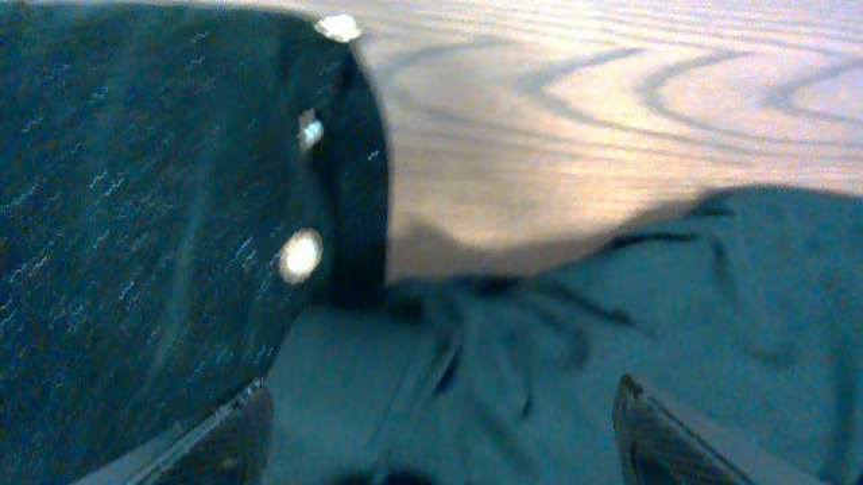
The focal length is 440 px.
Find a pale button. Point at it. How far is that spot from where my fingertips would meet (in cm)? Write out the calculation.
Where the fingertips would meet: at (430, 398), depth ≈ 9.5 cm
Pale button: at (301, 253), depth ≈ 22.3 cm
Ahead = object depth - fingertip depth = 22.3 - 9.5 = 12.8 cm
Right of the fingertips ≈ -6.7 cm
Down from the fingertips ≈ -2.8 cm
Straight-line distance = √(ahead² + right² + down²) = √(12.8² + (-6.7)² + (-2.8)²) = 14.7 cm
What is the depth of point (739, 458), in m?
0.066
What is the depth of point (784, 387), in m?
0.287
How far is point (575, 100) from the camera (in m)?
0.326
